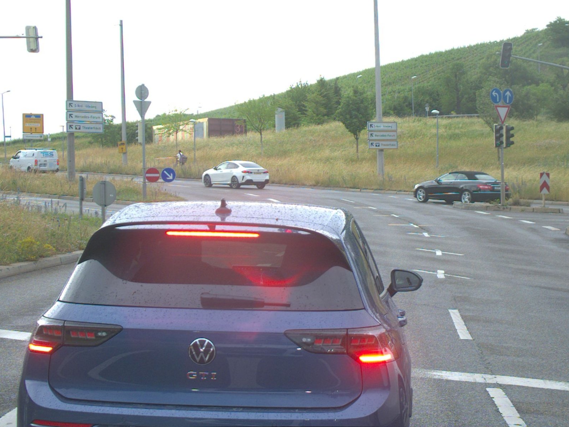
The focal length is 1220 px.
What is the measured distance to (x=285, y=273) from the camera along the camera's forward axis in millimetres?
4959

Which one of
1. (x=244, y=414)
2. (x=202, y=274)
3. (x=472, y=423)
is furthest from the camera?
(x=472, y=423)

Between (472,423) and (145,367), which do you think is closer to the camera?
(145,367)

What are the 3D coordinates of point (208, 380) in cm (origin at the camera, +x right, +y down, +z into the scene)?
(-30, 66, 484)

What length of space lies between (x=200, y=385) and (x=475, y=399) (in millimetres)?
4701

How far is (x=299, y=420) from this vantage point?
4.82m

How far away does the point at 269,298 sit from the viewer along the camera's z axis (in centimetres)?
503

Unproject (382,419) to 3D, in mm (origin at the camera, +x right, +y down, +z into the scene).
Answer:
(391, 822, 4893)

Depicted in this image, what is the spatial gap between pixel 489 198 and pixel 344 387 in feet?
148

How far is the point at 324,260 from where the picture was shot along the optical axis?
5026mm

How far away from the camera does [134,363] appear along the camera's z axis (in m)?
4.88

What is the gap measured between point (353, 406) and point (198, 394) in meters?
0.62

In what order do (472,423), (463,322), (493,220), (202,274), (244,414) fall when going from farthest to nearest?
(493,220), (463,322), (472,423), (202,274), (244,414)

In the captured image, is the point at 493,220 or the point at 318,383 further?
the point at 493,220

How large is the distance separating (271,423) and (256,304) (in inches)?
19.2

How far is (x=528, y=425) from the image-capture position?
8.18 meters

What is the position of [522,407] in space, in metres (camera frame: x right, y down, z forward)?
(1.73, 1.40, 8.85)

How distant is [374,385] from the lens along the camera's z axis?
4.81 metres

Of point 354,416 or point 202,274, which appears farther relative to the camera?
point 202,274

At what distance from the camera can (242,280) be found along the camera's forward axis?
199 inches

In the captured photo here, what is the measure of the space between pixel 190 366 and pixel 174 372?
7 centimetres

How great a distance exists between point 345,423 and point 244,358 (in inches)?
18.6

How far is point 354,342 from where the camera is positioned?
489 centimetres
